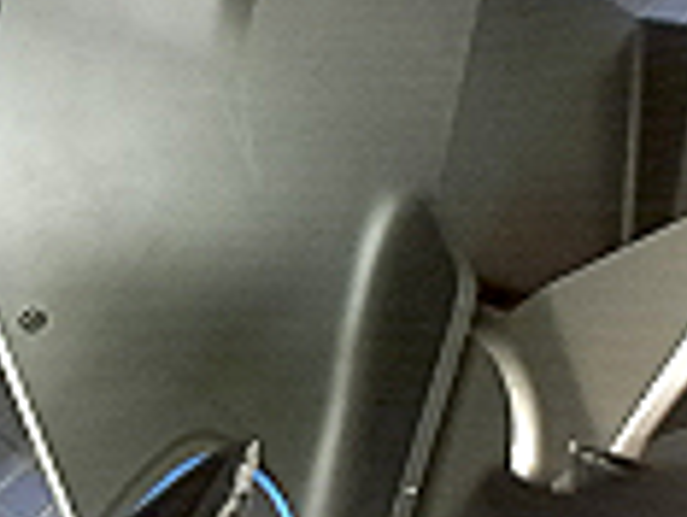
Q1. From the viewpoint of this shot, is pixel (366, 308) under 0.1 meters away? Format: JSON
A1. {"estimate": false}

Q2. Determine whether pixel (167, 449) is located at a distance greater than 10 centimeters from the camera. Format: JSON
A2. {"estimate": true}

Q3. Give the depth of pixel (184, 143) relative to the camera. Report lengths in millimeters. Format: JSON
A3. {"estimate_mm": 237}

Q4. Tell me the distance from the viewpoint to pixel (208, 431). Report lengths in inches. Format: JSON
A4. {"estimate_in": 9}

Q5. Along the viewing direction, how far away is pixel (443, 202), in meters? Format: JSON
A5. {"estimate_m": 0.33}

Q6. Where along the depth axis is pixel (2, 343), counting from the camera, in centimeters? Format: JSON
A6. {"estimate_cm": 21}

